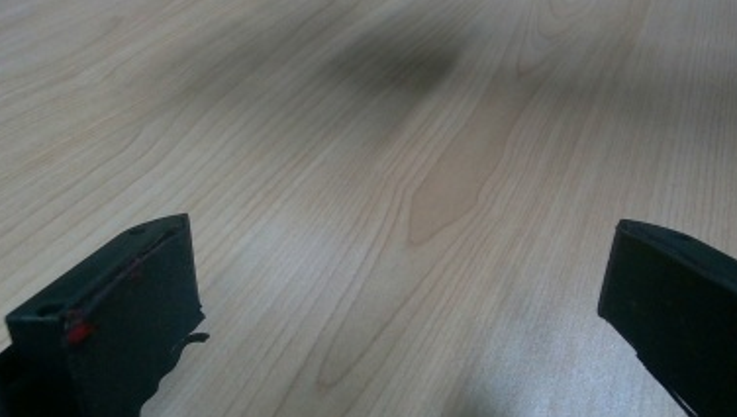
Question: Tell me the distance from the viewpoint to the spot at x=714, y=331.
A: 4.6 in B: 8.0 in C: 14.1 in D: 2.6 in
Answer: D

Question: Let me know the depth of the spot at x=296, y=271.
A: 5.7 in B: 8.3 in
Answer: A

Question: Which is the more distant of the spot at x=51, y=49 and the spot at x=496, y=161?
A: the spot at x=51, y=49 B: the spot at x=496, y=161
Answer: A

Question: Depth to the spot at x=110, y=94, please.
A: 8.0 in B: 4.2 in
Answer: A

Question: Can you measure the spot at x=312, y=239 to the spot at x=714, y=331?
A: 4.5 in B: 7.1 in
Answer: A

